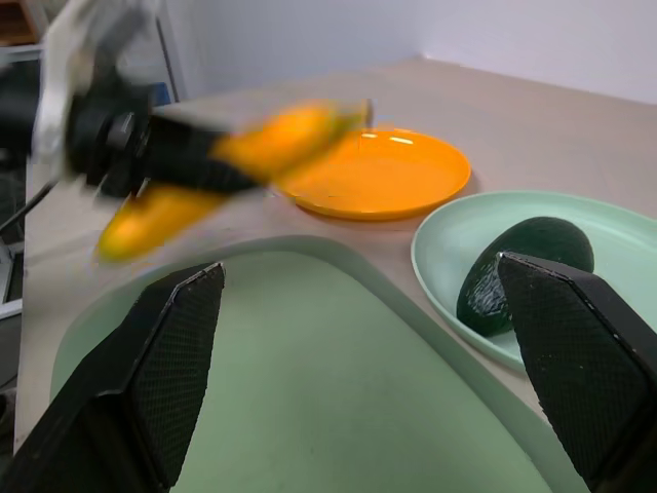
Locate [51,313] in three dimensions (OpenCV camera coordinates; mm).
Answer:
(-184, 46, 272)

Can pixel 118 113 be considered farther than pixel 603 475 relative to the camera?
Yes

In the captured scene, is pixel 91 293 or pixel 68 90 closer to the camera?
pixel 68 90

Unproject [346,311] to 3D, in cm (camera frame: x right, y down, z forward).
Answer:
(1.5, 4.1, 25.8)

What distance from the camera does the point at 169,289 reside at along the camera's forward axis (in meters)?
0.076

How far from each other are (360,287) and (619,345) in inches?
8.47

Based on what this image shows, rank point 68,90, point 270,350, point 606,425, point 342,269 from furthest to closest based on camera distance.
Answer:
1. point 342,269
2. point 270,350
3. point 68,90
4. point 606,425

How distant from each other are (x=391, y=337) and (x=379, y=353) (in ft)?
0.048

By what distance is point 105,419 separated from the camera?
57 mm

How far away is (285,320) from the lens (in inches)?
10.01

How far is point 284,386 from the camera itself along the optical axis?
21.6 centimetres

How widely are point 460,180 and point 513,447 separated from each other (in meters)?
0.262

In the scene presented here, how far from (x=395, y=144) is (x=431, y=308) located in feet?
0.877

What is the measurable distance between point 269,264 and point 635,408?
25.5 centimetres

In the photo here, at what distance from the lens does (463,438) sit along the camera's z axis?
18.7 cm

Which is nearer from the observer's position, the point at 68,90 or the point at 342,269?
the point at 68,90

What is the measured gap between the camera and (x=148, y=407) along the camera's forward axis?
0.202ft

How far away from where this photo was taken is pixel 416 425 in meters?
0.194

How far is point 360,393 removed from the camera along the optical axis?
0.211m

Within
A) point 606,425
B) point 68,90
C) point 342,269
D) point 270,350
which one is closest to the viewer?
point 606,425

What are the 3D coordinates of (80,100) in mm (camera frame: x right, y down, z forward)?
(-112, -67, 185)

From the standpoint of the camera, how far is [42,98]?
0.177m
